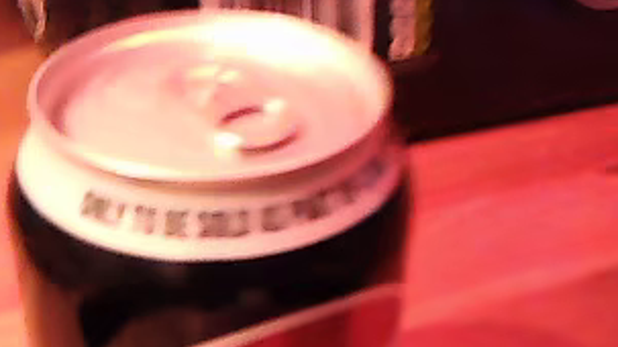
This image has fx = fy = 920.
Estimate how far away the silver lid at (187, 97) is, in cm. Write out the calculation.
Physical size ≈ 5.3 cm
Edges: (29, 97), (390, 97)
Size in pixels = 390 − 29 = 361 px
Distance from the camera = focal length × physical size / size in pixels = 920 × 5.3 / 361 = 13.5 cm
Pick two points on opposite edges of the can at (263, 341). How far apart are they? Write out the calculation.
Physical size ≈ 5.7 cm
Edges: (31, 341), (394, 341)
Size in pixels = 394 − 31 = 363 px
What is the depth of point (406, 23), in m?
0.32
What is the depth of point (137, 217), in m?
0.12
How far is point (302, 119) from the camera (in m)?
0.13
